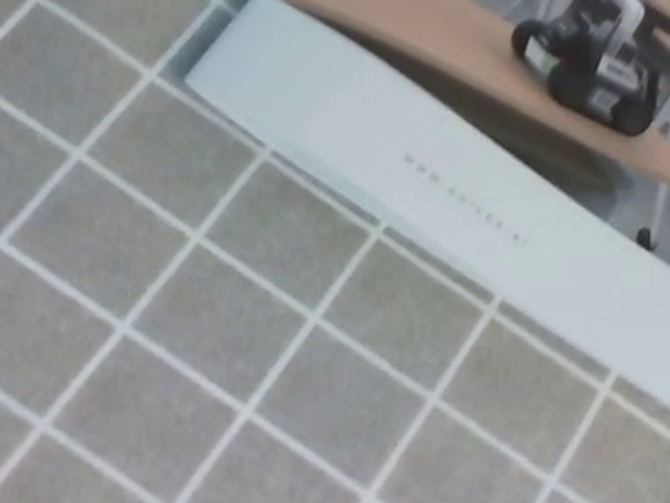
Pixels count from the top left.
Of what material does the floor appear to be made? The floor appears to be made of ceramic or stone tiles.
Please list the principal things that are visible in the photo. Tiled floor, white panel with lettering, tan surface, black device
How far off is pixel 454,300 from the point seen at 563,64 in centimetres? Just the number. 9.9
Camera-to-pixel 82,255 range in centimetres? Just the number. 36.4
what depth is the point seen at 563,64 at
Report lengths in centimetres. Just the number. 40.1
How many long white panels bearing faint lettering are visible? There is one such panel.
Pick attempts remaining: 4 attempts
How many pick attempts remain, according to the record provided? 4 attempts
